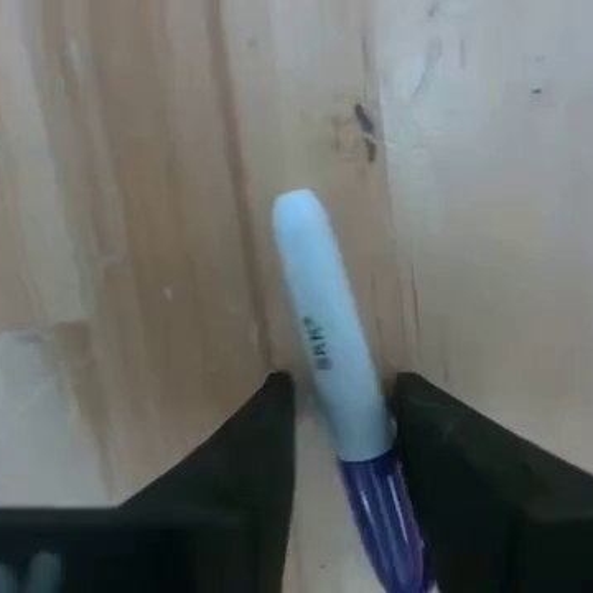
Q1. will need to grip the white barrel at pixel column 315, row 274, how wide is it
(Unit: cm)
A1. roughly 1.1cm

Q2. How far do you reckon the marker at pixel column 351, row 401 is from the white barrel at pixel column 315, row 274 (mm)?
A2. roughly 23mm

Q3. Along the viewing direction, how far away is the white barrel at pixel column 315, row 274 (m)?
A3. roughly 0.094m

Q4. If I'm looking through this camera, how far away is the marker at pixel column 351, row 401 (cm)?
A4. roughly 9.5cm

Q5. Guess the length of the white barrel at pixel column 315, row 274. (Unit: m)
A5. roughly 0.049m

